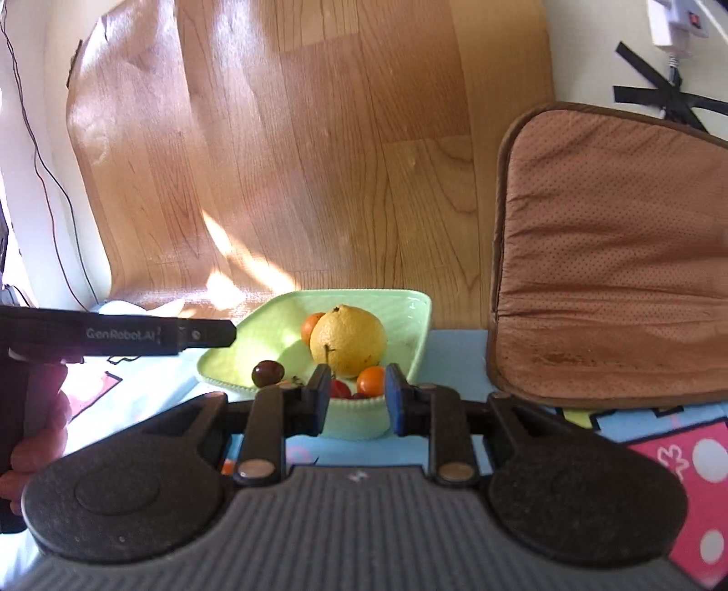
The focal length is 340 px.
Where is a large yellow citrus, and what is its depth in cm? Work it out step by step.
Pixel: (348, 339)
Edges: (317, 319), (379, 363)
Apparent span = √((379 − 317)² + (363 − 319)²) = 76 px
Actual span ≈ 6.5 cm
Distance = focal length × actual span / apparent span = 340 × 6.5 / 76 = 29.1 cm
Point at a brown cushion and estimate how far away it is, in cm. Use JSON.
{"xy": [614, 255], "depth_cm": 28.4}
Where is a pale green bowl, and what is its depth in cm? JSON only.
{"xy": [410, 314], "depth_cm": 32.8}
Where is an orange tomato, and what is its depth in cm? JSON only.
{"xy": [371, 381], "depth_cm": 23.7}
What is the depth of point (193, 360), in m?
0.356
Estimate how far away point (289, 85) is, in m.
0.309
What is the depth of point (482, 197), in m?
0.328
